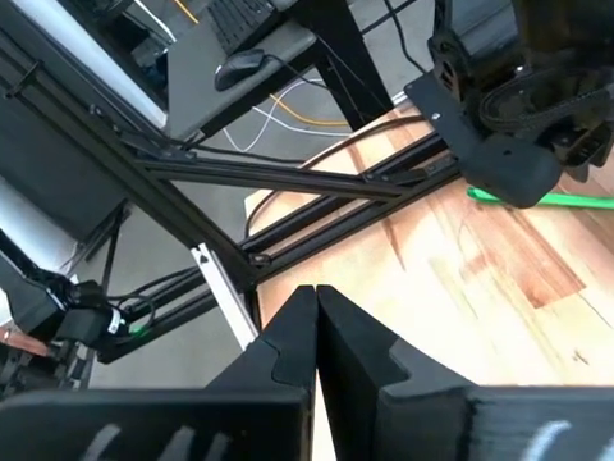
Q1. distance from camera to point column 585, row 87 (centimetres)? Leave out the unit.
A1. 28

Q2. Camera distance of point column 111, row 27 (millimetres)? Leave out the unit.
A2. 2969

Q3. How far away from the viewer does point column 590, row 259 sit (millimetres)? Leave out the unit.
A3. 377

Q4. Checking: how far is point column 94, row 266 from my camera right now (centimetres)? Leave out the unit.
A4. 271

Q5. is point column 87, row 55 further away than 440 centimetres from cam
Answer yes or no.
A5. no

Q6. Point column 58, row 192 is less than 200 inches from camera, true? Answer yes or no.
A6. yes

